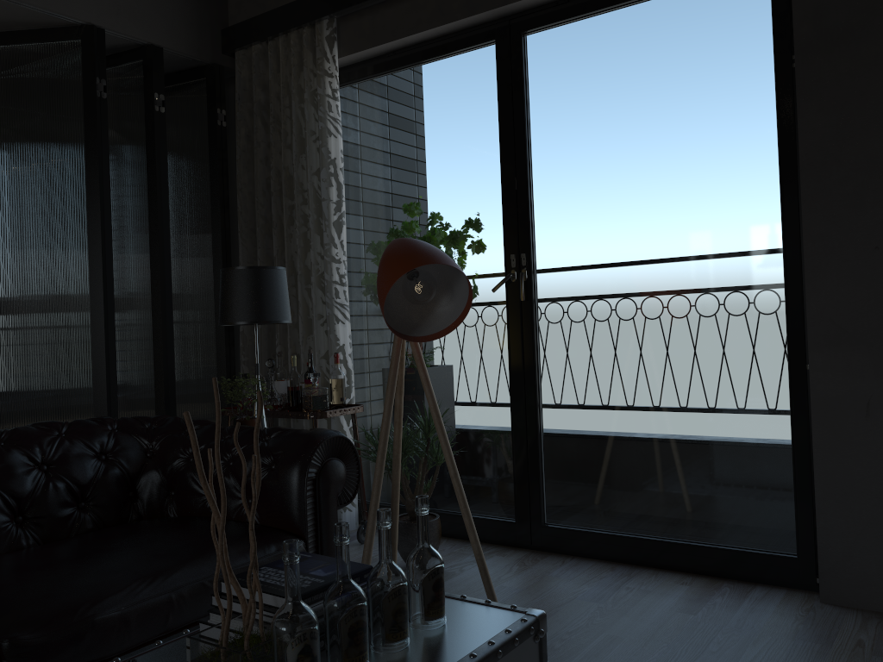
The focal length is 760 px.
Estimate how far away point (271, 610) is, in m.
1.718
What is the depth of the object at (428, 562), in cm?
171.4
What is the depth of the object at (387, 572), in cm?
160.3
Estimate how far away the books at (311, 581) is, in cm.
173.8
